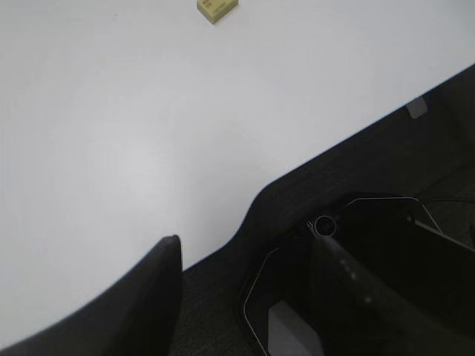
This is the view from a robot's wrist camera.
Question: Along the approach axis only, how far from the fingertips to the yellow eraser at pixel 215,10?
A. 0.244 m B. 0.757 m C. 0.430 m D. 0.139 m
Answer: A

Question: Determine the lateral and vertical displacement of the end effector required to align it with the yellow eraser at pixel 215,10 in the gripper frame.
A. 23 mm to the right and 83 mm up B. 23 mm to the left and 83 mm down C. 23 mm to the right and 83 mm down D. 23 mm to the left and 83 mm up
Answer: D

